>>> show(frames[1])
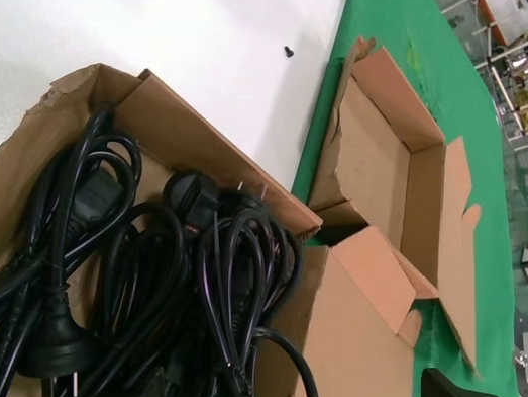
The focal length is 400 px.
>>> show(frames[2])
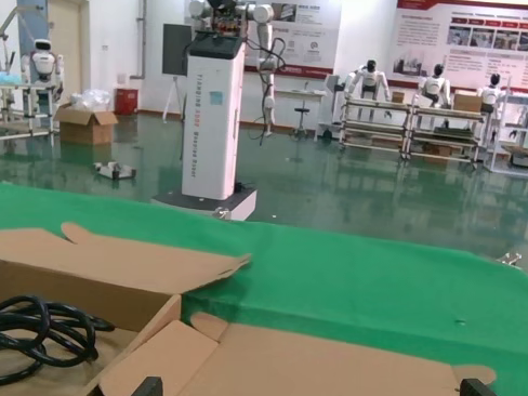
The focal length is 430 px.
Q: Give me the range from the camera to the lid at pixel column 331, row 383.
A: approximately 37.9 cm
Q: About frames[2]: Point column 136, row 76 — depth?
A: approximately 724.5 cm
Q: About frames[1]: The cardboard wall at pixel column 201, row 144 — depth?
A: approximately 26.7 cm
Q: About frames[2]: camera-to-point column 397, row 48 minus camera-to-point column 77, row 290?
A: approximately 585.9 cm
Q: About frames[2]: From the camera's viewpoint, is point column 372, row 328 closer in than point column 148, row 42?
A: yes
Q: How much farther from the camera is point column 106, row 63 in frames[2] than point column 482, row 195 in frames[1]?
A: 595.3 cm
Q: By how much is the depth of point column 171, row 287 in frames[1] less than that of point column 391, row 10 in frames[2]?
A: 598.3 cm
